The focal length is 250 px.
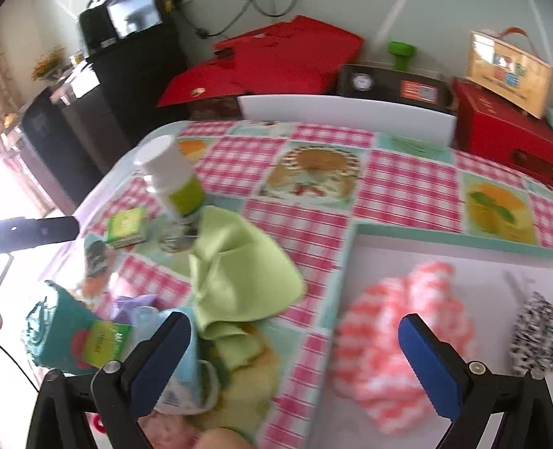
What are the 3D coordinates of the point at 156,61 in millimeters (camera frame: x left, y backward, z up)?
(371, -578, 502)

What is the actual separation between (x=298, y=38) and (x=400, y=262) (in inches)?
19.42

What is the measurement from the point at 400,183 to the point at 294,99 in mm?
258

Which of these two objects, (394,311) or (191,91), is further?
(191,91)

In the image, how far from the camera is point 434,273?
14.4 cm

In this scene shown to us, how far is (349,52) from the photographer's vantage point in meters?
0.411

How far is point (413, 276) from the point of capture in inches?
6.07

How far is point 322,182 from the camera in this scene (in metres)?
0.291

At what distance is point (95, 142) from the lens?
2.435 feet

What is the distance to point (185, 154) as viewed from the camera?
40.3cm

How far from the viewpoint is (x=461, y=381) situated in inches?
1.94

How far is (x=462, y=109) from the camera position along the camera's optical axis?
0.360 meters

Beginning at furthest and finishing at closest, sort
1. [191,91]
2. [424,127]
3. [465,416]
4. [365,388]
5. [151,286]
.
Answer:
[191,91], [424,127], [151,286], [365,388], [465,416]

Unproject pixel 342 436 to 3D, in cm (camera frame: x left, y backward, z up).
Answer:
(-4.4, -12.2, -14.6)

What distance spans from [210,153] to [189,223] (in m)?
0.145

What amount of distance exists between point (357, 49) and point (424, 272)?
51.0cm

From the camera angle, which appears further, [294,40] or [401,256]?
[294,40]

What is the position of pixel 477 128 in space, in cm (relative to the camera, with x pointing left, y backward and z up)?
(-34.0, -30.4, 17.4)

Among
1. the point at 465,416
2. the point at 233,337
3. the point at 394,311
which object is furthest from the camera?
the point at 233,337

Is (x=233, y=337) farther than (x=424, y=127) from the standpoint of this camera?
No

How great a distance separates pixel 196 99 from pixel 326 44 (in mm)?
326

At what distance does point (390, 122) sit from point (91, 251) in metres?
0.509

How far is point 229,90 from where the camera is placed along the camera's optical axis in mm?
488
